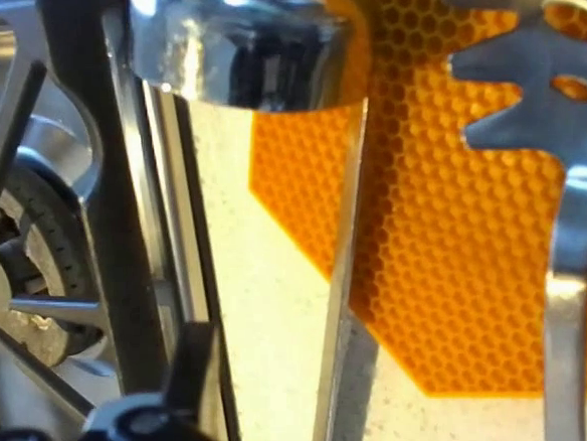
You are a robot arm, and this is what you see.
<question>Which sits closer to the camera, the orange honeycomb mat at (451,242) or the ladle at (251,45), in this frame?</question>
<answer>ladle</answer>
<question>The ladle at (251,45) is how far from the orange honeycomb mat at (451,242)? [centimetres] Roughly is fine. Number only.</question>
<answer>9</answer>
<question>camera to the spot at (36,138) distance pls
[centimetres] Roughly is fine. Number only.</question>
<answer>37</answer>
<question>Which is closer to where the photo was taken from, the spot at (521,165) or the spot at (107,382)?</question>
<answer>spot at (521,165)</answer>
<question>Is the spot at (51,430) more in the foreground than the spot at (580,7)?</question>
<answer>no</answer>
